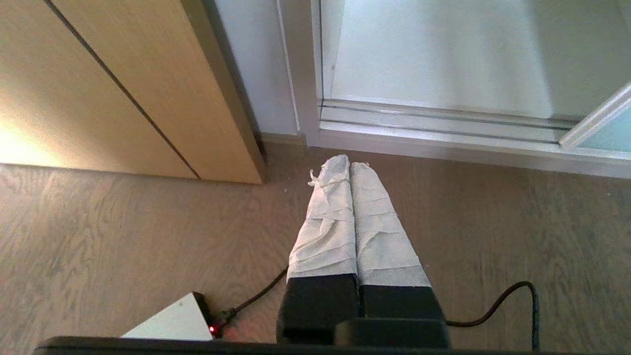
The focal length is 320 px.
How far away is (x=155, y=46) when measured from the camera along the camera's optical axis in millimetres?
364

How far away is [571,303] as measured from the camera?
2.117 feet

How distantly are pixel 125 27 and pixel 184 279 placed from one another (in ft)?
1.65

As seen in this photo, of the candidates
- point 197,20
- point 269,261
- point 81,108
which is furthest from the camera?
point 269,261

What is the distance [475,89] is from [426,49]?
168 mm

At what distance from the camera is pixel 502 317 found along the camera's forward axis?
637 mm

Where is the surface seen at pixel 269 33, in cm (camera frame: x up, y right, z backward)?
(21.9, -6.7, -48.1)

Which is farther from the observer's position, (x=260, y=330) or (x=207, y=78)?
(x=260, y=330)

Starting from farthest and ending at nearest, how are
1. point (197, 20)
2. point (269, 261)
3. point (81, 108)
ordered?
1. point (269, 261)
2. point (81, 108)
3. point (197, 20)

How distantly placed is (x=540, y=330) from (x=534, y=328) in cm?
1.2

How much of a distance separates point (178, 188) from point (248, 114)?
259 millimetres

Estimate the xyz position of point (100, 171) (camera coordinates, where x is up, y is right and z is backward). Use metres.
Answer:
(0.021, -0.519, -0.779)

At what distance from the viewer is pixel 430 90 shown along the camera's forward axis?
0.79 metres

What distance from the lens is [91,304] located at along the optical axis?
653 millimetres

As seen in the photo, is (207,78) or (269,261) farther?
(269,261)

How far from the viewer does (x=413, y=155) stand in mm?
791

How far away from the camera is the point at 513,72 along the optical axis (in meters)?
0.80

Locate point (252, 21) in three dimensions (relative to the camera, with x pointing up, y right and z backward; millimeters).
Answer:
(227, -89, -460)

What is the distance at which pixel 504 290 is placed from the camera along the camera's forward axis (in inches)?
25.93

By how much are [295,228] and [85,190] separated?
50.7 cm

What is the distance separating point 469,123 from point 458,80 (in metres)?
0.12

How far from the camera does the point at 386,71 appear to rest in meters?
0.82
